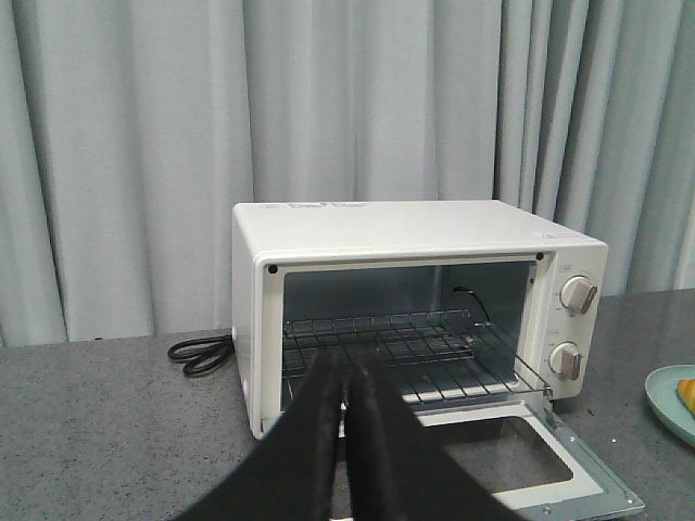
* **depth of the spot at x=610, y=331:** 83 centimeters
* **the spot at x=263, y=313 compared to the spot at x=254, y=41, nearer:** the spot at x=263, y=313
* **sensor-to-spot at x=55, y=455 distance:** 50 centimeters
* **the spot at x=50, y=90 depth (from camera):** 62 centimeters
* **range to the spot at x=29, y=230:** 65 centimeters
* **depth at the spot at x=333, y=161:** 76 centimeters
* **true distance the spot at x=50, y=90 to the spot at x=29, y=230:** 17 centimeters
